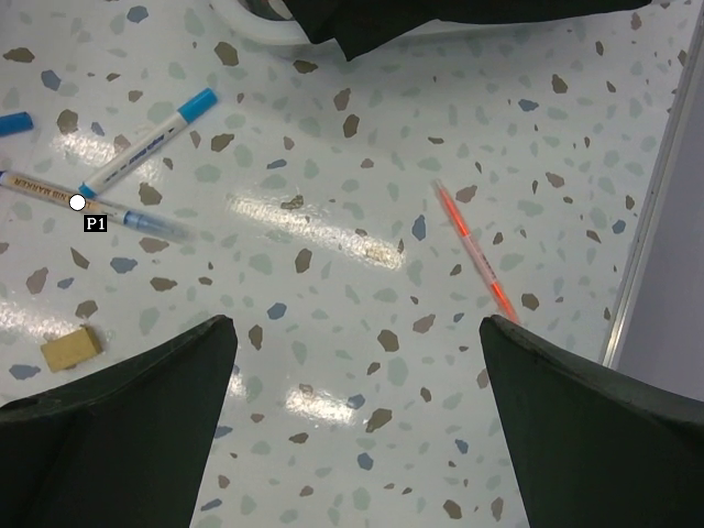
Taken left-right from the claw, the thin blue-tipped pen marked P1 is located 20.4 cm to the left.
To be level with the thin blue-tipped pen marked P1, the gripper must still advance 15.4 cm.
